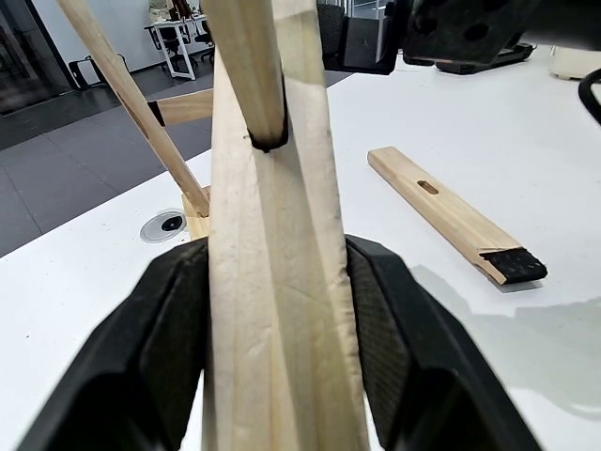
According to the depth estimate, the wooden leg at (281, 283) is 0.077 m from the camera.
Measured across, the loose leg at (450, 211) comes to 0.044 m.
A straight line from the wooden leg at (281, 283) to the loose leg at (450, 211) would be 0.274 m long.
